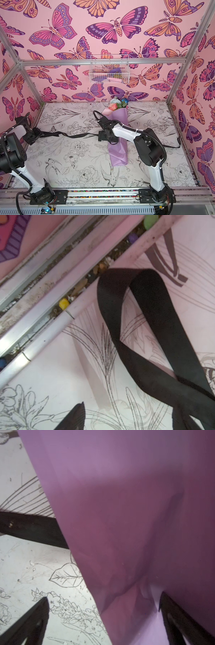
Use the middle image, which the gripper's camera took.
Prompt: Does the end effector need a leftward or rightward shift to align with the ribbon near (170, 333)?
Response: The ribbon near (170, 333)? right.

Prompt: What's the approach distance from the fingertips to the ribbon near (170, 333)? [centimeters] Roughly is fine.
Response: Looks like 5cm.

